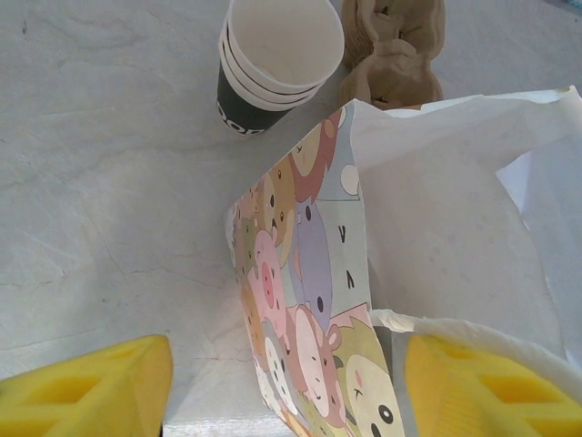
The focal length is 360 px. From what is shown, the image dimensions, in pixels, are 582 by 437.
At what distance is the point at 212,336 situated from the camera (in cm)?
34.6

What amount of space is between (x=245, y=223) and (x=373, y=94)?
229 millimetres

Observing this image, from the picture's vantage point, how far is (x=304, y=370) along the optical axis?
178mm

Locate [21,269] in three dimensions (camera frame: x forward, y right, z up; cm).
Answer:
(30.1, -22.6, -4.3)

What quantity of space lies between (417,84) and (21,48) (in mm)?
386

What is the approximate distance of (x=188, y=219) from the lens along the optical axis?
35.3 cm

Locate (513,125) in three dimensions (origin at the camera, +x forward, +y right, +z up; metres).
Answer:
(0.169, 0.109, 0.045)

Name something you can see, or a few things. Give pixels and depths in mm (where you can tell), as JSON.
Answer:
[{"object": "cartoon paper bag", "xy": [309, 274], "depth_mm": 151}, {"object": "stacked cups", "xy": [274, 64]}]

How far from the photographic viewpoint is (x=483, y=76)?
514 mm

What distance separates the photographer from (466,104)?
148mm

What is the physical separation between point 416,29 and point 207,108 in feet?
0.82

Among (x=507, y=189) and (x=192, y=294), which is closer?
(x=507, y=189)

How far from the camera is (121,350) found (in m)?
0.08

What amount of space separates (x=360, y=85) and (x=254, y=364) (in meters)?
0.29

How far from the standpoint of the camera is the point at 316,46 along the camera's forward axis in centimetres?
26.7

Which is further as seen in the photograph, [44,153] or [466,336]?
[44,153]

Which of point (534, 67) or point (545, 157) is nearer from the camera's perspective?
point (545, 157)

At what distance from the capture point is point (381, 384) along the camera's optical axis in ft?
0.35
